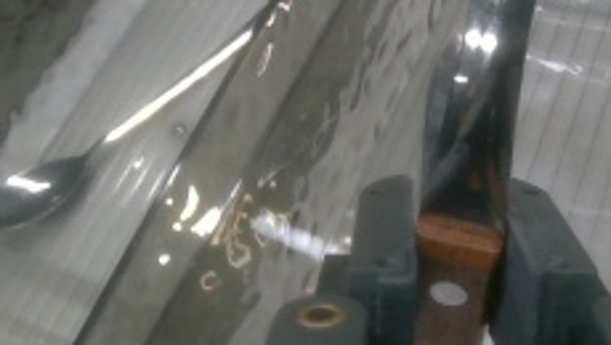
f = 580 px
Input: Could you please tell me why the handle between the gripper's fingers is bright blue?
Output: The handle between the fingers is actually brown, not blue.
Input: I'm wondering how far the spot at x=460, y=264 is from the spoon at x=102, y=149. (Unit: centimetres)
Output: roughly 26.4 centimeters
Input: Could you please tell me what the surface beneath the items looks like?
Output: A pale, ridged surface with clear, shiny plastic
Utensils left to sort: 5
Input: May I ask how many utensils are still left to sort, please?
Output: There are 5 utensils left to sort.
Input: Which one's nearer, the spot at x=460, y=264 or the spot at pixel x=274, y=59?
Output: the spot at x=460, y=264
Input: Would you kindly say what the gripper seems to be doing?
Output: It seems to be holding or picking up a metal utensil by its handle.
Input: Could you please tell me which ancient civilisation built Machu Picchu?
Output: The Inca
